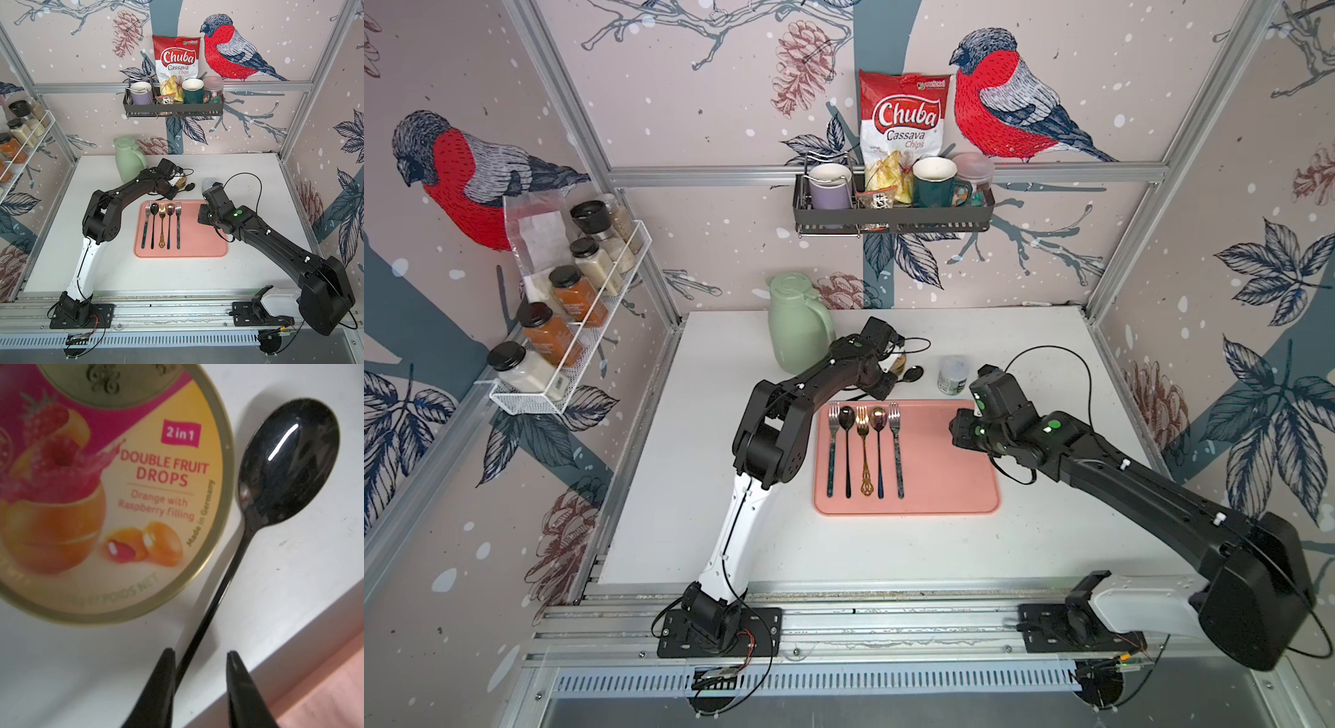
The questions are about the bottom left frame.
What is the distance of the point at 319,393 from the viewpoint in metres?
0.097

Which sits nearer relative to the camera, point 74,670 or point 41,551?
point 41,551

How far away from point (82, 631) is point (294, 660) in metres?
0.109

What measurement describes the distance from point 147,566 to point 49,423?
0.058 meters

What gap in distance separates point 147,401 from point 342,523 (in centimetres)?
10.2

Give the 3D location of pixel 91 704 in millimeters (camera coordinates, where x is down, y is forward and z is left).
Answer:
(76, 114, 46)

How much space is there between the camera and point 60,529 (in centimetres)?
7.6

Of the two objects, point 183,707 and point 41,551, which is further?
point 183,707

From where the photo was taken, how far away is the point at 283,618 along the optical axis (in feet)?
0.335

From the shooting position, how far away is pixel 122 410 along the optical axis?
74 millimetres

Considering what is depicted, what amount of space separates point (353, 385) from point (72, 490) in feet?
0.452

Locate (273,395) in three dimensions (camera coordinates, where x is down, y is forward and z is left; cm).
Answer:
(-7.1, 9.9, -4.6)

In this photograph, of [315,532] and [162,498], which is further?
[315,532]

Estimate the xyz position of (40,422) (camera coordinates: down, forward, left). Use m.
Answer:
(-0.040, 0.076, 0.048)

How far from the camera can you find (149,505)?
0.074 m

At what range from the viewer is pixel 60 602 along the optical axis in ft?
0.250

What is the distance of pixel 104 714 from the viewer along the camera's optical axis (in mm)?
114

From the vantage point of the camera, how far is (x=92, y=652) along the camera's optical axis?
114mm

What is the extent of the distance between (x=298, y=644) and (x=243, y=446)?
9.8 cm

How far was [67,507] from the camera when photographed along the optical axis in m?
0.076

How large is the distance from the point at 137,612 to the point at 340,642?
0.101 meters
